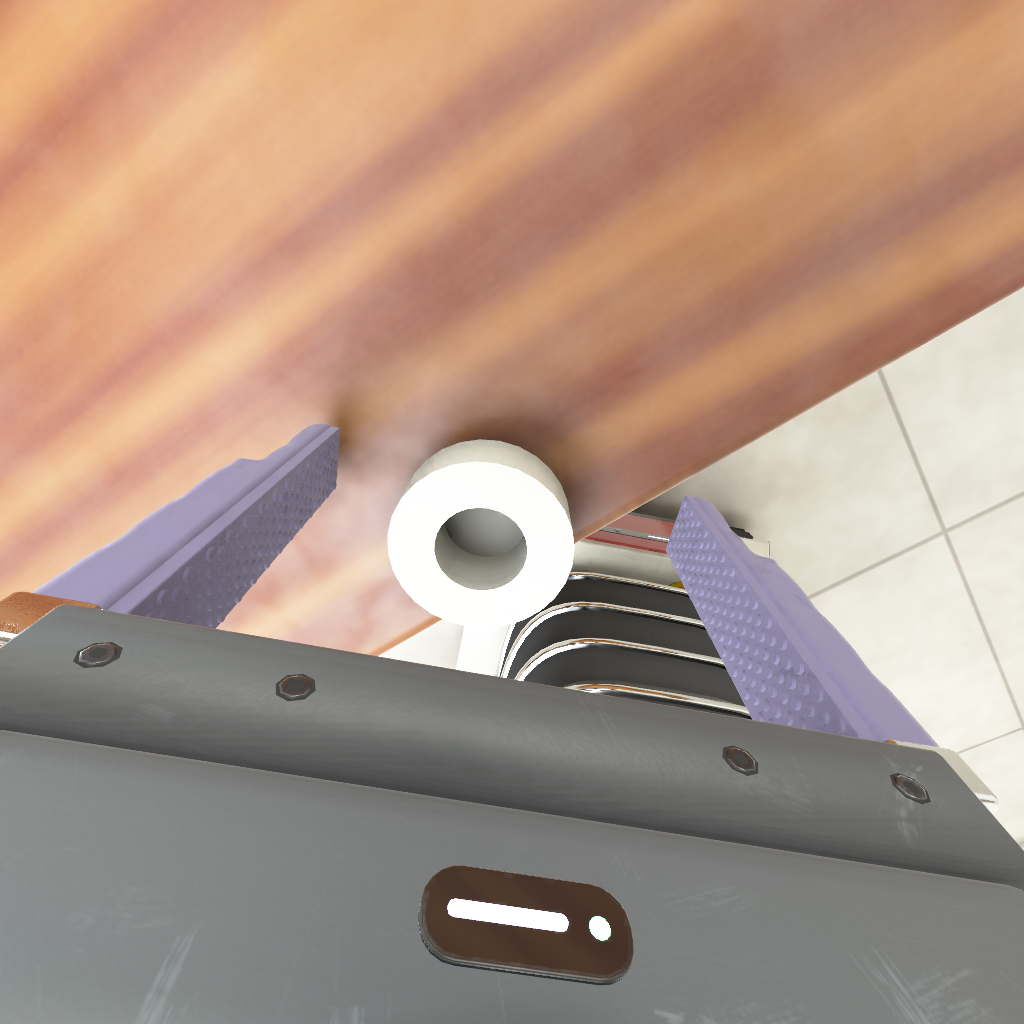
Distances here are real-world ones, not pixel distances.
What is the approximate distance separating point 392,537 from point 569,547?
64 millimetres

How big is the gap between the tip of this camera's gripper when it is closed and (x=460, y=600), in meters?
0.045

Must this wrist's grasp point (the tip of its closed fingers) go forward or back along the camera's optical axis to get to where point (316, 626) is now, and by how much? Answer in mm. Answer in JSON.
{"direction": "forward", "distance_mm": 40}

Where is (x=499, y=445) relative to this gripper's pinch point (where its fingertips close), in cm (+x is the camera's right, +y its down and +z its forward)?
(-0.4, -1.7, -0.3)

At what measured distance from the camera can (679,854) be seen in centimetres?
5.8

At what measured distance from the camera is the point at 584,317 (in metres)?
0.192

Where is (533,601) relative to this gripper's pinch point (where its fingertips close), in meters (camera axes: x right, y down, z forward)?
(0.009, 0.042, 0.001)

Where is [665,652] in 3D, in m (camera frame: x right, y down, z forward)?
(0.191, 0.175, 0.688)

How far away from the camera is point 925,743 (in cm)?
10.1

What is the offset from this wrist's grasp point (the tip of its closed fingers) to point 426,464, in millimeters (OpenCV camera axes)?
(-31, -10, -1)

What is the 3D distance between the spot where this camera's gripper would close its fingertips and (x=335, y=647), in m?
0.115

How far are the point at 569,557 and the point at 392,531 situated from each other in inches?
2.54

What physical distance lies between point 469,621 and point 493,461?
65 mm

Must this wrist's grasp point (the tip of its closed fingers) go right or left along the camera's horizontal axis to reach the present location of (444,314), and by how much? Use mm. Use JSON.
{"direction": "left", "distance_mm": 23}

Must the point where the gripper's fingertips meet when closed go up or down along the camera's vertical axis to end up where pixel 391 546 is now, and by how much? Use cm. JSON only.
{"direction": "down", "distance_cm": 2.0}

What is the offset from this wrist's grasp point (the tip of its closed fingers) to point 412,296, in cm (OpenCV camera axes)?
(-3.3, -6.6, -1.8)

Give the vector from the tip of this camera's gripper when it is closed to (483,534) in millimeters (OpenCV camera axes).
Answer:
(-11, 17, 19)

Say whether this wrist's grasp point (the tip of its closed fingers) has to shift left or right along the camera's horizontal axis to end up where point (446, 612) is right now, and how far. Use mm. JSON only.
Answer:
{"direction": "left", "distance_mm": 24}

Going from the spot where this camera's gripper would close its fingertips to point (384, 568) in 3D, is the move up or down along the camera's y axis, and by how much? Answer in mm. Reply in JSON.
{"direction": "down", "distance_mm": 32}

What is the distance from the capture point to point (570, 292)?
0.619 feet
